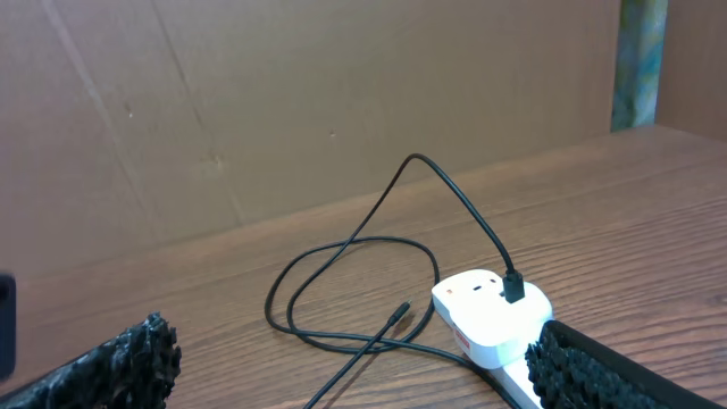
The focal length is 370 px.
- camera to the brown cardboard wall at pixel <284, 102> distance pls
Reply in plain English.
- Approximately 0.577m.
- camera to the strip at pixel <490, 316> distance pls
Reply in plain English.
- Approximately 0.261m.
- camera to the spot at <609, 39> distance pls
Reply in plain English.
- Approximately 0.581m.
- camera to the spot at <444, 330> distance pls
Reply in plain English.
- Approximately 0.332m.
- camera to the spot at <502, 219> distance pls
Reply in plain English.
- Approximately 0.473m.
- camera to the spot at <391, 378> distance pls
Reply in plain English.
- Approximately 0.299m.
